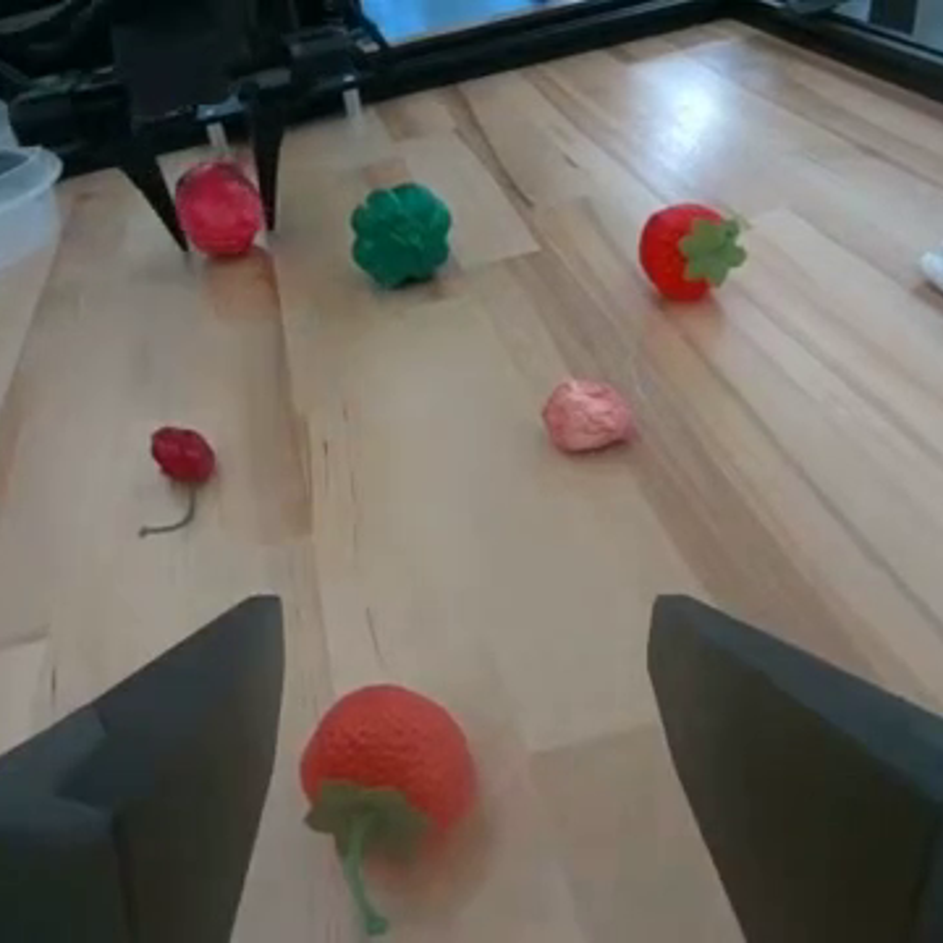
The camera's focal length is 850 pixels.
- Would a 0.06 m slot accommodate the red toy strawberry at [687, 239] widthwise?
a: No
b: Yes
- b: Yes
